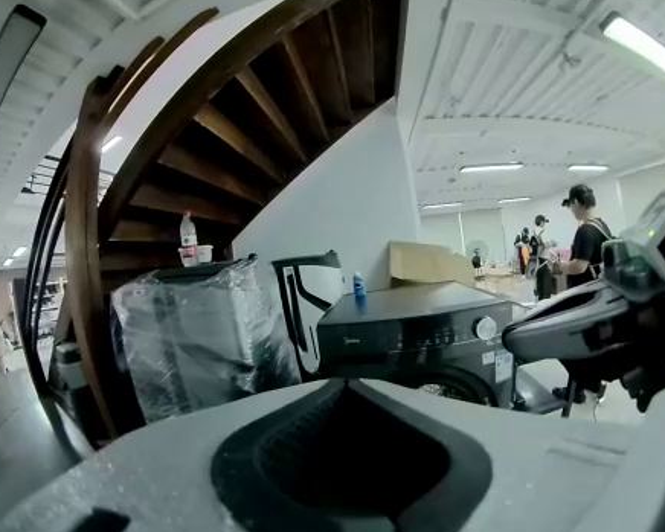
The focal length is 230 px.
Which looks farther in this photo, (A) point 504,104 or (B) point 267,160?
(A) point 504,104

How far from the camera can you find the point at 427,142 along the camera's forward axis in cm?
302.6

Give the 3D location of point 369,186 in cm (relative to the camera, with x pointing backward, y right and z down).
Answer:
(-199.7, 33.3, -71.9)

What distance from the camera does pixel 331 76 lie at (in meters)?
1.300

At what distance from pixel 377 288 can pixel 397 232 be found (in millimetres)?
538

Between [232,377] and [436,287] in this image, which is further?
[436,287]

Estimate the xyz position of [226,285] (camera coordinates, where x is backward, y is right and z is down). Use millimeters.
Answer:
(-775, -374, 70)

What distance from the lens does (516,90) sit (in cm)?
173.1

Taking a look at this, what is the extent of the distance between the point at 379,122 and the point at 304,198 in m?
1.033

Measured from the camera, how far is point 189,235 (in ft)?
2.796

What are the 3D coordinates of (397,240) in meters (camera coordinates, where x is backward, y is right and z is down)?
(-2.000, 0.578, -0.234)

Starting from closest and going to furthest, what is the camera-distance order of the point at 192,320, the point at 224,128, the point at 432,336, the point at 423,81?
the point at 432,336, the point at 192,320, the point at 224,128, the point at 423,81

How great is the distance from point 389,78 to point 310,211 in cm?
141.7

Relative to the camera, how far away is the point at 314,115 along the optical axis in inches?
59.54

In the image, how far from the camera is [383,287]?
2.013 meters

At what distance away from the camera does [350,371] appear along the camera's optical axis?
0.650 meters

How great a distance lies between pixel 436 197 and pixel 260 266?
4.481m

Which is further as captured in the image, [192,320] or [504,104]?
[504,104]

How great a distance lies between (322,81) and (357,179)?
87.2cm

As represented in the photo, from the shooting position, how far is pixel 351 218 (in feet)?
6.615

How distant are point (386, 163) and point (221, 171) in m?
1.400

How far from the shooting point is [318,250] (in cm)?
205.2

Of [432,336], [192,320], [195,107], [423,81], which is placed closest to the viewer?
[432,336]
